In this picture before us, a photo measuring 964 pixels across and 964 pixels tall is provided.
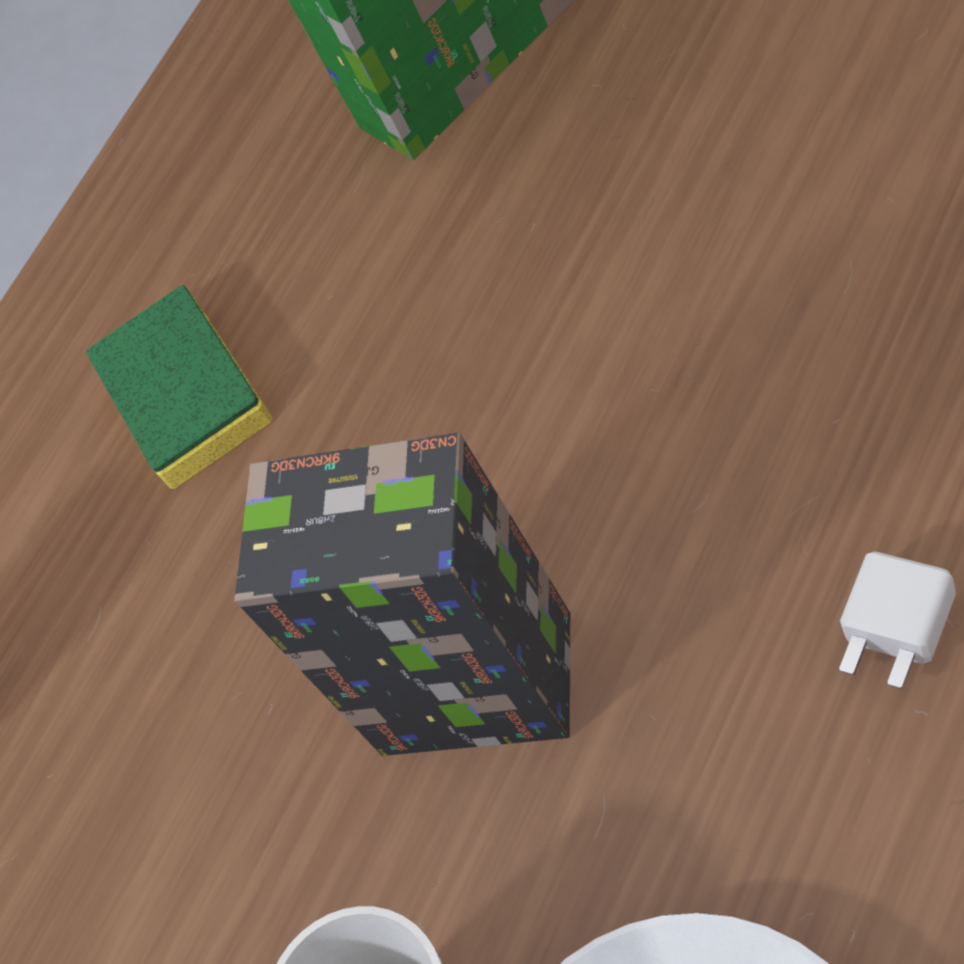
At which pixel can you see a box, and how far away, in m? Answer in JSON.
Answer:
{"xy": [407, 596], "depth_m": 0.703}

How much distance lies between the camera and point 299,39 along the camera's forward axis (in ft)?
3.697

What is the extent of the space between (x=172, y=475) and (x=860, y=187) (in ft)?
1.303

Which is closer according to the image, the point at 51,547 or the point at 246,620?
the point at 246,620

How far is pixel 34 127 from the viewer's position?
7.628ft

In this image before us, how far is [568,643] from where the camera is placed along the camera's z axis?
0.841 metres

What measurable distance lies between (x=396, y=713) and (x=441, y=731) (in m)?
0.027

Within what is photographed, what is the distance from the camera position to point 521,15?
1.040m

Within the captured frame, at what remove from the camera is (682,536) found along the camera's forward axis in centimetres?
85.7

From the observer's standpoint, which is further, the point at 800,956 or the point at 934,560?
the point at 934,560

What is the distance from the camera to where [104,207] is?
1.104 m

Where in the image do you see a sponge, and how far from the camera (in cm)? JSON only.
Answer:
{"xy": [177, 387], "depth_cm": 97.4}

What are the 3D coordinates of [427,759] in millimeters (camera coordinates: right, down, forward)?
(-26, 131, 839)

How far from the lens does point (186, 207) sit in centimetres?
108.1

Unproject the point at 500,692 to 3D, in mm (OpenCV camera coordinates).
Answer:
(8, 93, 779)

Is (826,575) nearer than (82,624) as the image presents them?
Yes

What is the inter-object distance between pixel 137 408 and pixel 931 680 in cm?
45.2

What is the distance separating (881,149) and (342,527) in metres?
0.399

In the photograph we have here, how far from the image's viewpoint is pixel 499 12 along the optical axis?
1.026 m
